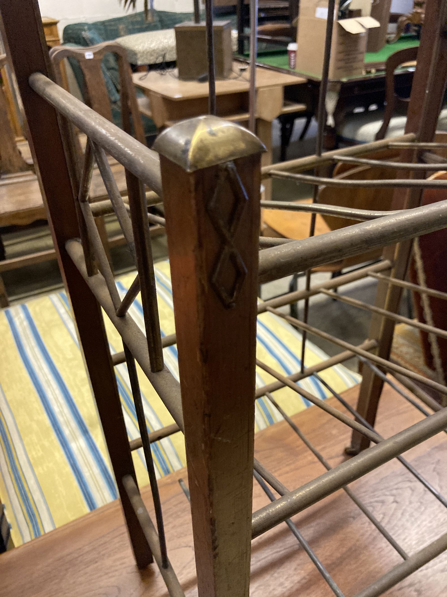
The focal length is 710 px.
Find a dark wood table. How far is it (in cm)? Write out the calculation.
Location: (347, 85)
Edge pixels: (240, 58), (412, 76)
Apparent size = √((412 − 240)² + (76 − 58)²) = 173 px
True size ≈ 112.0 cm
Distance = focal length × true size ÷ apparent size = 710 × 112.0 ÷ 173 = 459.7 cm
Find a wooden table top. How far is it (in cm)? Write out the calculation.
Location: (201, 89)
Edge pixels: (136, 85), (306, 80)
Apparent size = √((306 − 136)² + (85 − 80)²) = 170 px
True size ≈ 103.5 cm
Distance = focal length × true size ÷ apparent size = 710 × 103.5 ÷ 170 = 432.3 cm
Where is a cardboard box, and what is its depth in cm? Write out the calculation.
Location: (199, 49)
Edge pixels: (177, 55), (230, 43)
Apparent size = √((230 − 177)² + (55 − 43)²) = 54 px
True size ≈ 32.6 cm
Distance = focal length × true size ÷ apparent size = 710 × 32.6 ÷ 54 = 428.6 cm
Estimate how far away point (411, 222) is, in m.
1.656
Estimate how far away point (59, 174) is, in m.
2.009
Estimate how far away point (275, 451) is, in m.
2.650
